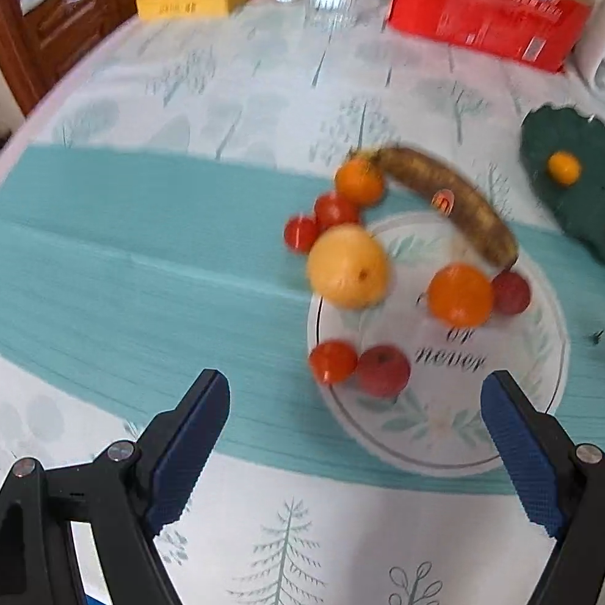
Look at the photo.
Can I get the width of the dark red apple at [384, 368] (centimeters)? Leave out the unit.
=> 3.3
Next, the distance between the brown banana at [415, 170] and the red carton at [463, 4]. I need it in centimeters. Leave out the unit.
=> 31.7
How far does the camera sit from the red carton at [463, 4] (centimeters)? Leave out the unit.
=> 39.5
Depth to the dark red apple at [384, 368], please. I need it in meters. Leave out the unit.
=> 0.217
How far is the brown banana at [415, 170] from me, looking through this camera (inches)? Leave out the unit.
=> 11.5
